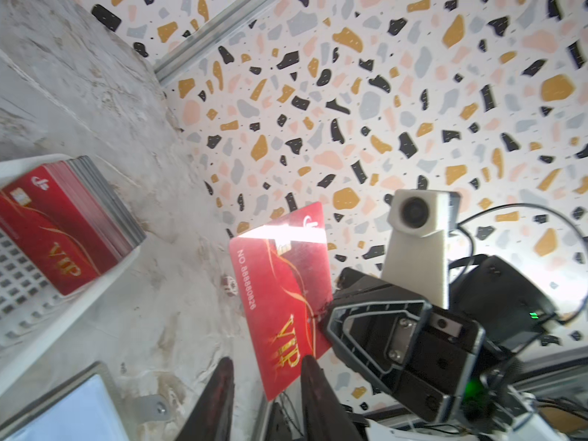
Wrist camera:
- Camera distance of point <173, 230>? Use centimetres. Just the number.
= 37.5
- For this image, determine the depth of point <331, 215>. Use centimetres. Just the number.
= 65.1
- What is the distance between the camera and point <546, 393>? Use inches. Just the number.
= 23.3
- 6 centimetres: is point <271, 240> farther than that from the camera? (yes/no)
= Yes
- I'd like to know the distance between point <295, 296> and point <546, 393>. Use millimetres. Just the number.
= 782
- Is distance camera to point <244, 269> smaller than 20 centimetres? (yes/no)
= Yes
